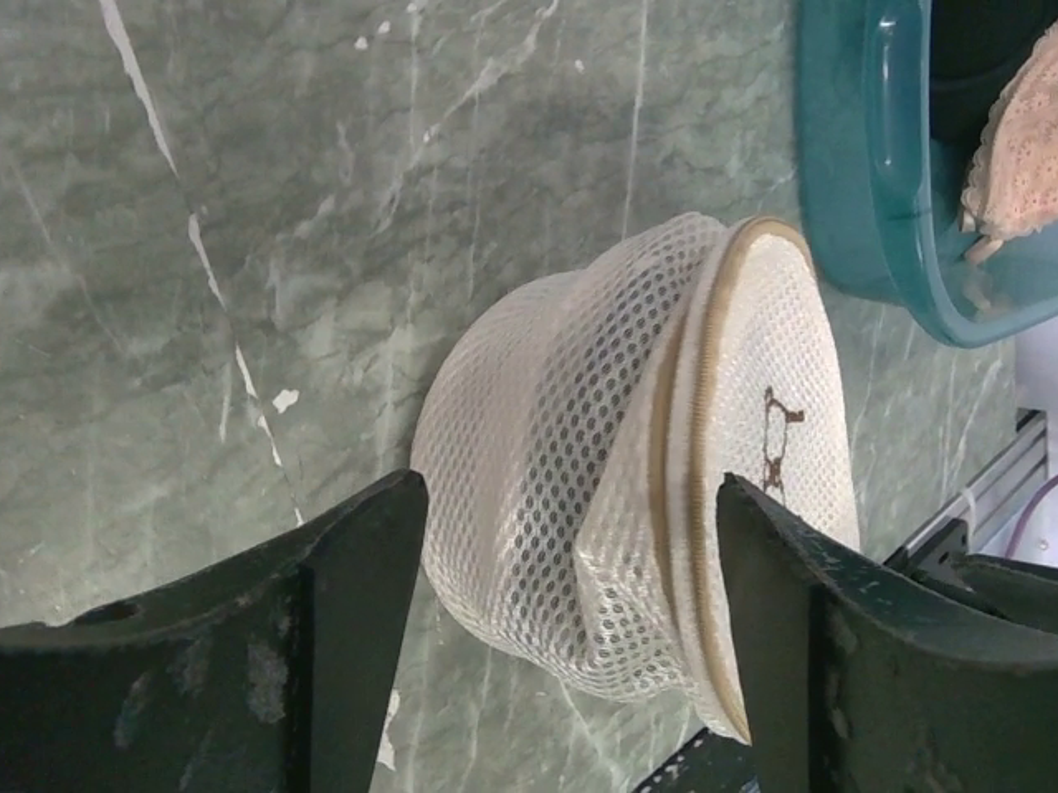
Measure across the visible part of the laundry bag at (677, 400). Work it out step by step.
Actual size: about 14.9 cm
Edge pixels: (542, 666), (770, 220)
Apparent size = sqrt((770 - 542)^2 + (666 - 220)^2) = 501 px
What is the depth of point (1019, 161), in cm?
46.7
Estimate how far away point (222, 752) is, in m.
0.07
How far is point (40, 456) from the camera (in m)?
0.20
